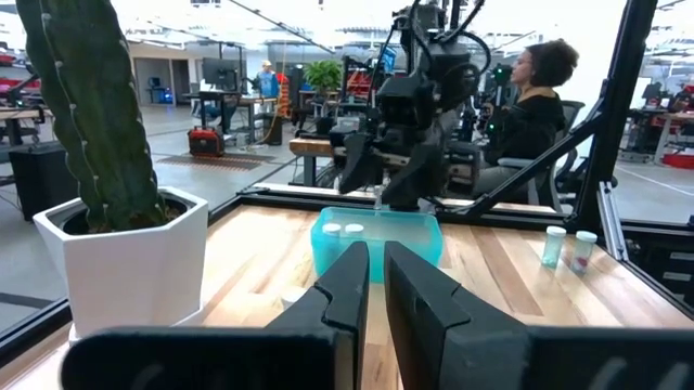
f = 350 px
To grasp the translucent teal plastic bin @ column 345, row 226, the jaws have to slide left.
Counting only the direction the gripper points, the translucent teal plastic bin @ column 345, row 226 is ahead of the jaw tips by 15.2in.
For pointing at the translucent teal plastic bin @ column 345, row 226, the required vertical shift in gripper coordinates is down.
